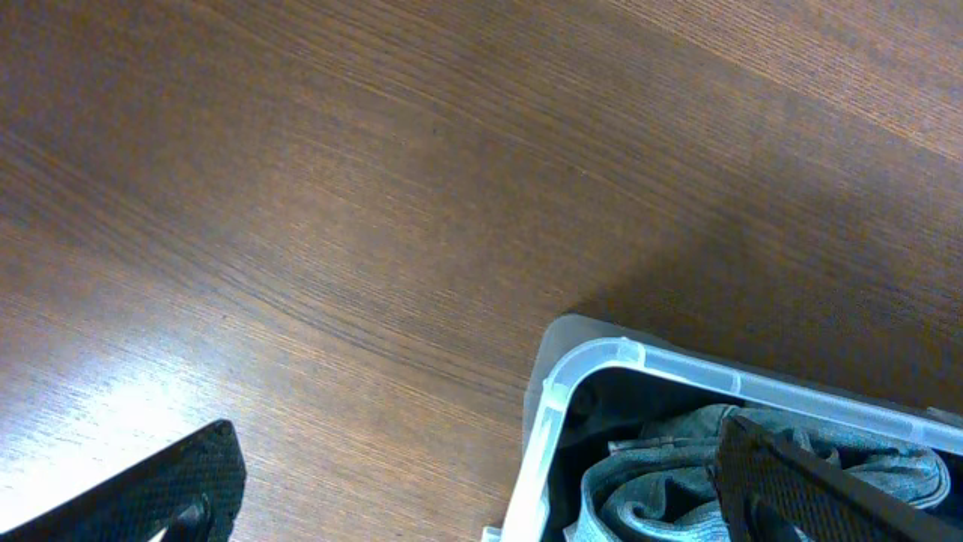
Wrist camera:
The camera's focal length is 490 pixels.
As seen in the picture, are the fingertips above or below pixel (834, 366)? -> Below.
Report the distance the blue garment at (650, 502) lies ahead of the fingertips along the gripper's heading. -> 2.9 in.
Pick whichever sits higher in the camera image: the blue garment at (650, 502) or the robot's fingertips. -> The robot's fingertips.
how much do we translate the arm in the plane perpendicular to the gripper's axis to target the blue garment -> Right 2.9 in, down 4.3 in.
